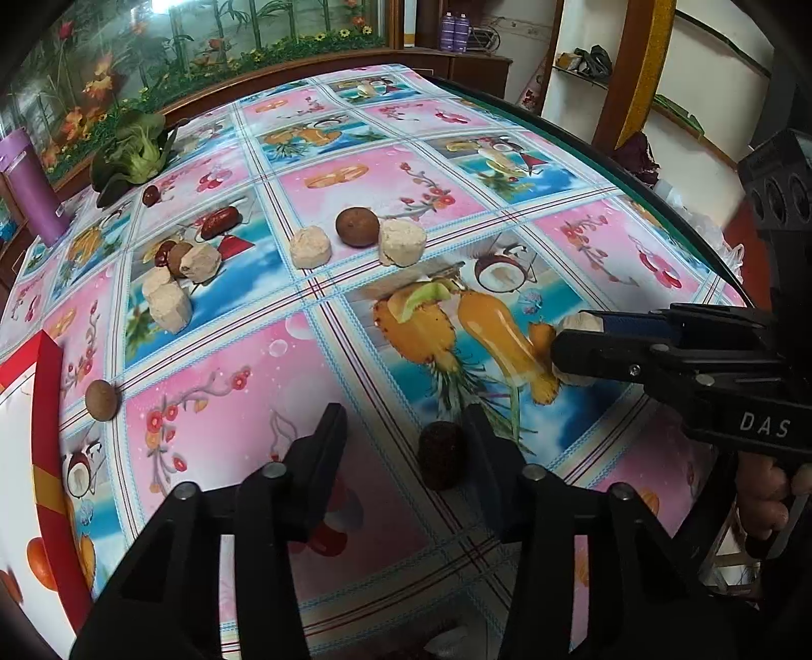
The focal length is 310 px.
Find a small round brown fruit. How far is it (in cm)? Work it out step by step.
Position in the image: (356, 225)
Edges: (335, 227), (379, 227)
Size in pixels = 379 − 335 = 44 px
Real size ≈ 2.5 cm
Depth = focal length × real size / size in pixels = 310 × 2.5 / 44 = 17.6 cm
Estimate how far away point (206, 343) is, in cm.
14.3
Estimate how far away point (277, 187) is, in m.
0.22
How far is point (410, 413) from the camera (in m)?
0.13
